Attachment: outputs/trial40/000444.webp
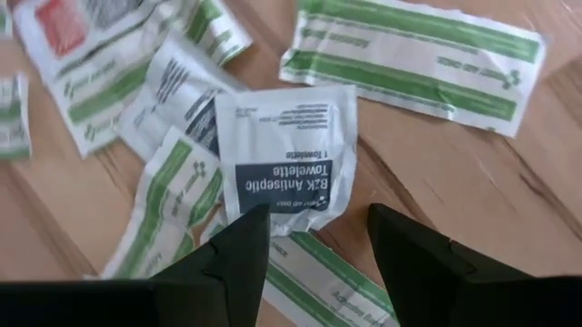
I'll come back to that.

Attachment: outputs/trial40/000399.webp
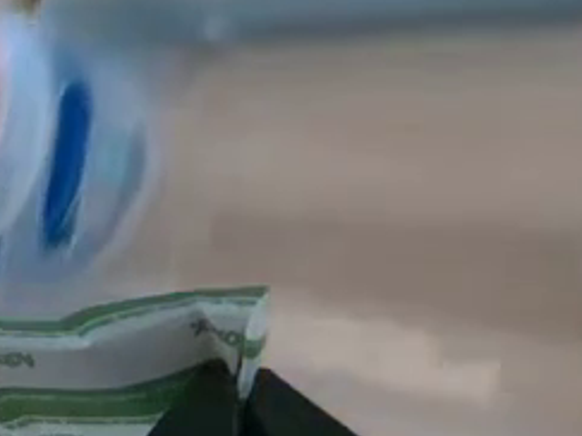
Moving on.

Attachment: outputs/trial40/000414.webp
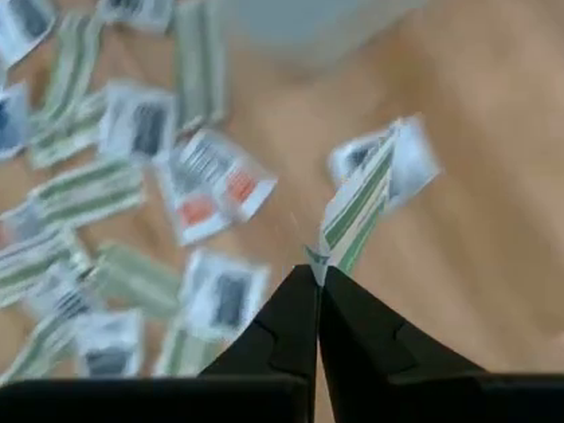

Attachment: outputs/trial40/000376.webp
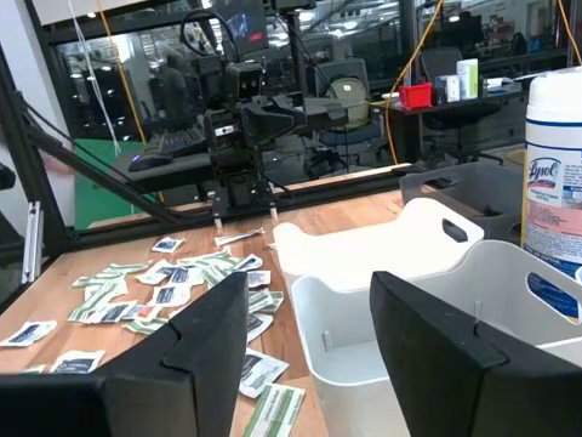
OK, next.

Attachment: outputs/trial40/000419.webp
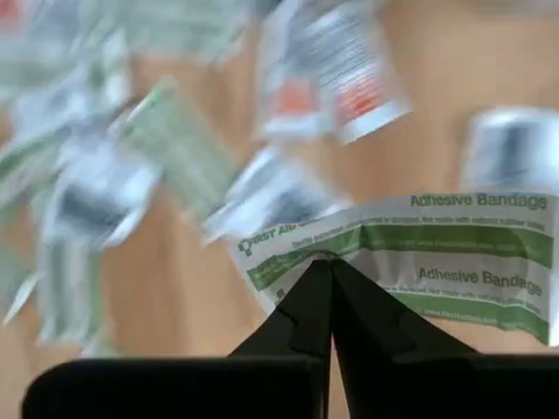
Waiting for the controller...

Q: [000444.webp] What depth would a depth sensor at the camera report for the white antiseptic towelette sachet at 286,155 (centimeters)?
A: 10.3
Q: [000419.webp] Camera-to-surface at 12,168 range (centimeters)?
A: 21.6
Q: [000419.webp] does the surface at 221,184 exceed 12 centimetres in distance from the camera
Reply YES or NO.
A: YES
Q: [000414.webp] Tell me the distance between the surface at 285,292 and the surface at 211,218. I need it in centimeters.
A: 20.6
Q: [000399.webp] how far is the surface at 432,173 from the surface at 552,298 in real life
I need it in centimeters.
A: 5.4
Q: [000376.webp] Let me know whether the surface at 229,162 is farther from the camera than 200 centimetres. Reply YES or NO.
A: NO
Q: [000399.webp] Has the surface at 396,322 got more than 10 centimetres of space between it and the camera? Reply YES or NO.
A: YES
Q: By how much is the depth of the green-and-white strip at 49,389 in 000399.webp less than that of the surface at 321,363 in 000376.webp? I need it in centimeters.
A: 21.4
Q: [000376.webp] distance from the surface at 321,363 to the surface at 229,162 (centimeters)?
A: 45.4
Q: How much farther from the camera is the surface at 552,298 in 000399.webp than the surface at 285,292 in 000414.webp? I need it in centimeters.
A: 15.7
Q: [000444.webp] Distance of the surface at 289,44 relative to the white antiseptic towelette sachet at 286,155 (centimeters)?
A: 3.9
